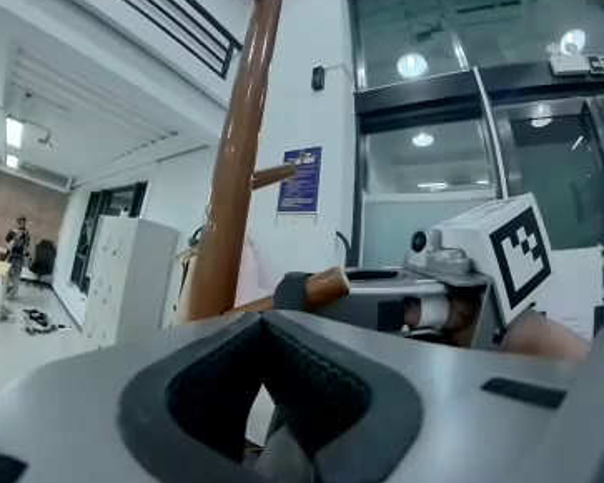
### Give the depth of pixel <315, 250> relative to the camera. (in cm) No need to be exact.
Approximately 109cm.

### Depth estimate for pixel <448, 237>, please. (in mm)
Estimated at 190mm.

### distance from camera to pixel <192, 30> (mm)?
It's 1740mm away.

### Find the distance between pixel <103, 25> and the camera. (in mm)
Estimated at 926mm.

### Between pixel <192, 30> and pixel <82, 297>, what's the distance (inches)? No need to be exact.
About 182in, straight-line.

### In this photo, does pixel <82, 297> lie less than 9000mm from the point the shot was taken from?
Yes

